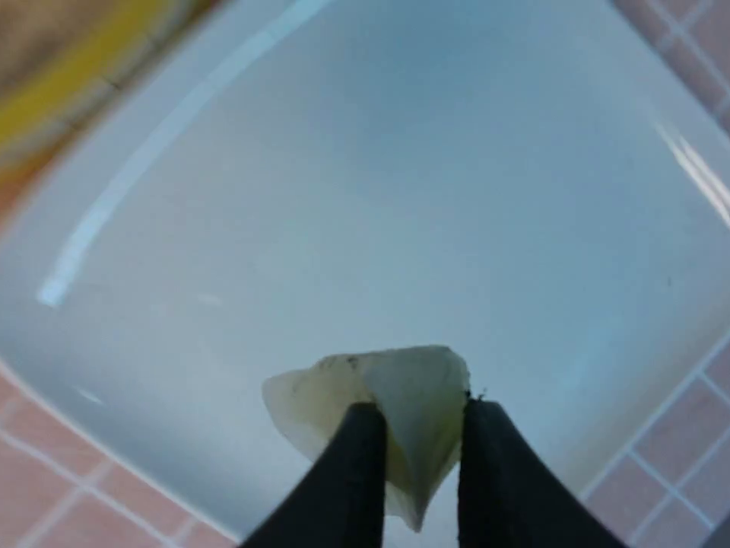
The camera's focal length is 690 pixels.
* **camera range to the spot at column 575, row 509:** 80 mm
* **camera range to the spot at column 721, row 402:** 301 mm
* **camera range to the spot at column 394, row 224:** 262 mm
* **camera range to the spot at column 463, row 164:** 265 mm
